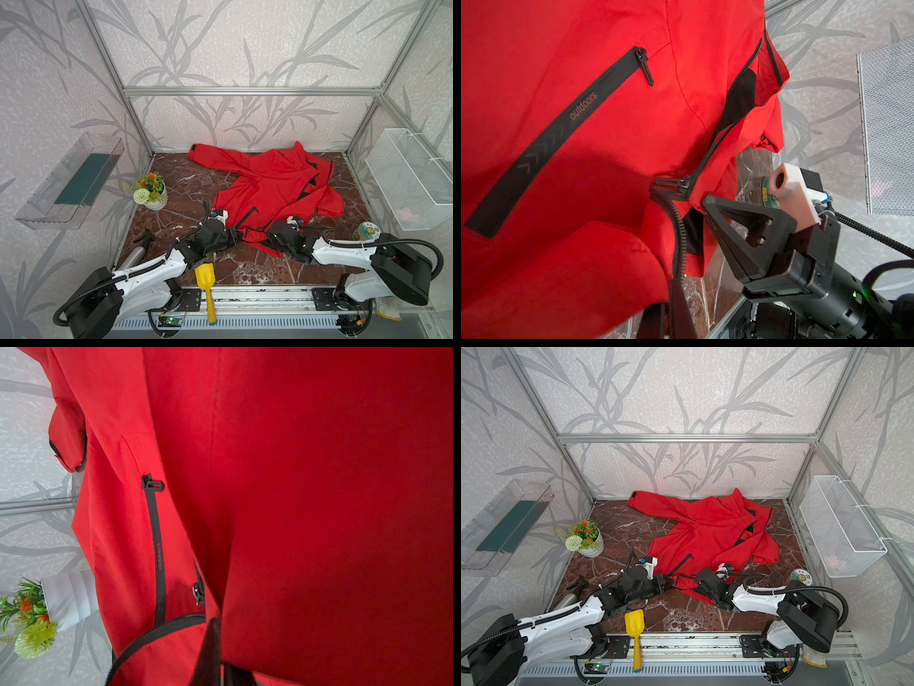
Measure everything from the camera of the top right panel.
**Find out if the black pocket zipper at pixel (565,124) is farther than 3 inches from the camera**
Yes.

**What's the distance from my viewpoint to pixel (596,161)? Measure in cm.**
~15.5 centimeters.

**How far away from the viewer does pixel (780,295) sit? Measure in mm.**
~177 millimeters.

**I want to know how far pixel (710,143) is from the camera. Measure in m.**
~0.279 meters.

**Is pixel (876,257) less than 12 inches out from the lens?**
No.

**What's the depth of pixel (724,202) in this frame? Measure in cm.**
~21.3 centimeters.

